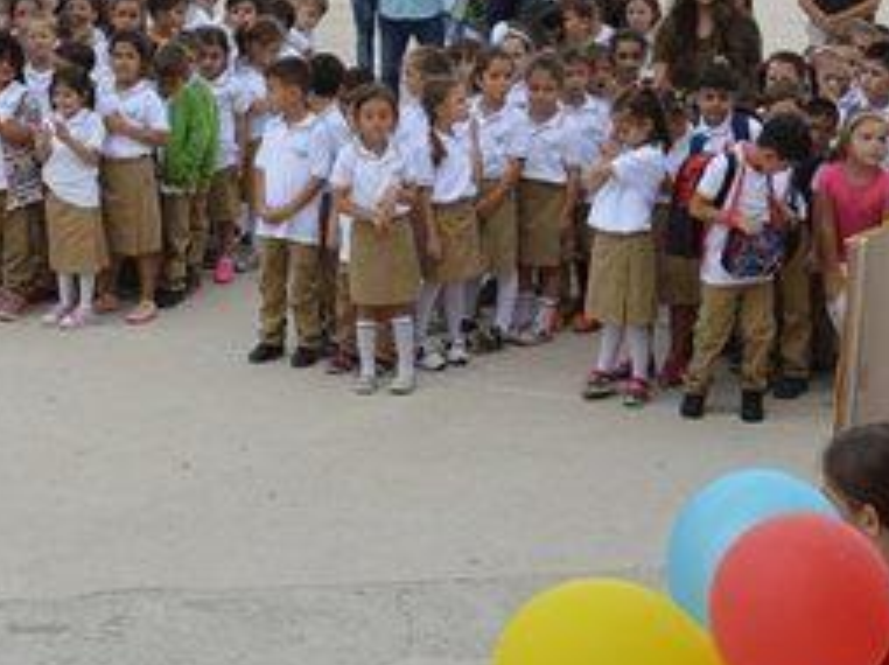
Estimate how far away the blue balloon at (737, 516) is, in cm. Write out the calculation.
Edge pixels: (671, 600), (812, 481)
Real size ≈ 24.8 cm
Size in the image = √((812 - 671)² + (600 - 481)²) = 185 px
Focal length ≈ 2470 px
Depth = focal length · real size / size in the image = 2470 · 24.8 / 185 = 331.1 cm
